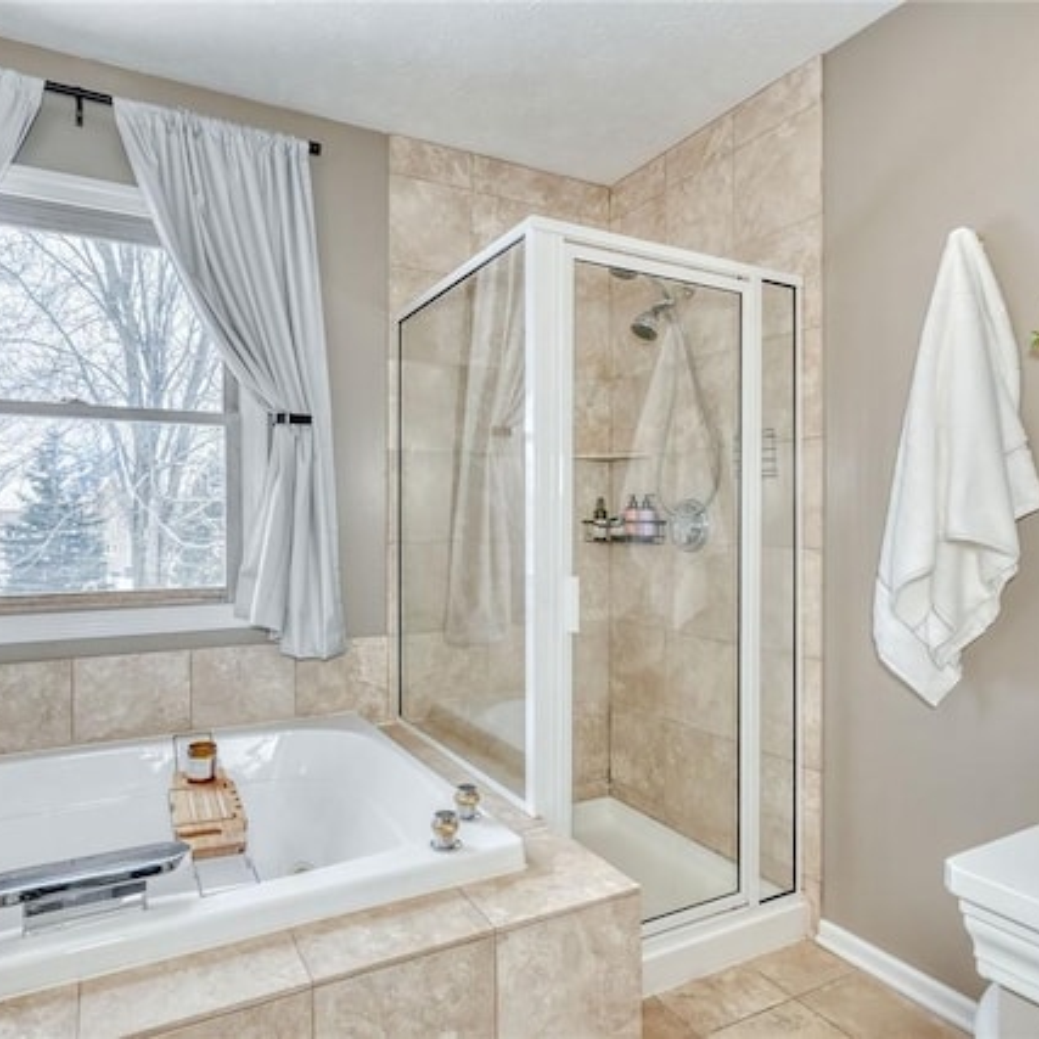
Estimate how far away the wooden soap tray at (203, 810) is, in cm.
187.7
